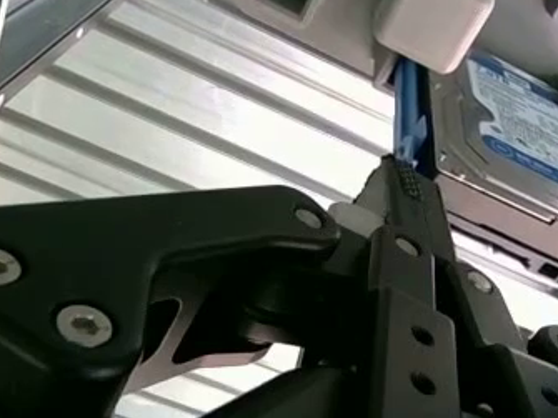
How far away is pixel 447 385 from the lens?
0.273ft

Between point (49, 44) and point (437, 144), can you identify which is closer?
point (437, 144)

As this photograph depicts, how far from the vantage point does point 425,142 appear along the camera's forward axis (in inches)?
9.00

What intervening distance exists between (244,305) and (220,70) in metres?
0.28

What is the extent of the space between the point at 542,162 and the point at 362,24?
0.13m

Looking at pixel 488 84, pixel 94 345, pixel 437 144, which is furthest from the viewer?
pixel 488 84

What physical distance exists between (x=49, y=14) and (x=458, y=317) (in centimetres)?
21.5

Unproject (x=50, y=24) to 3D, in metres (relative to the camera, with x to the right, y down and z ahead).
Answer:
(-0.085, -0.069, 0.261)

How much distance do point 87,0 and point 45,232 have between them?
0.749 ft

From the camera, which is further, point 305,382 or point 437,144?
point 437,144

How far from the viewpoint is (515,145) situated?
0.818ft

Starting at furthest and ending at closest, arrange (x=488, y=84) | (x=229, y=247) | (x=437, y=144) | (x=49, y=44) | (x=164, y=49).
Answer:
1. (x=164, y=49)
2. (x=488, y=84)
3. (x=49, y=44)
4. (x=437, y=144)
5. (x=229, y=247)

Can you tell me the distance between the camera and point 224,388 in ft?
1.68

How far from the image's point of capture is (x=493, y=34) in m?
0.33

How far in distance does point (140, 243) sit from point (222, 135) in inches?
12.04

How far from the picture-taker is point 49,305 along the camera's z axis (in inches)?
3.00

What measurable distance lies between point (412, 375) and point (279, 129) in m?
0.31

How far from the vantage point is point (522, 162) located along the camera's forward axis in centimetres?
23.9

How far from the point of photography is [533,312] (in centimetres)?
42.9

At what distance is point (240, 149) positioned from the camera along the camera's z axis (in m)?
0.40

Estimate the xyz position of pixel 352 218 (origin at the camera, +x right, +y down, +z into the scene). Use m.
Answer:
(0.015, 0.002, 0.133)

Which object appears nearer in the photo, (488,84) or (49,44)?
(49,44)

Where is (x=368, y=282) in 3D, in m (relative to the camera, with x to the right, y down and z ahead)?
(0.015, 0.012, 0.106)
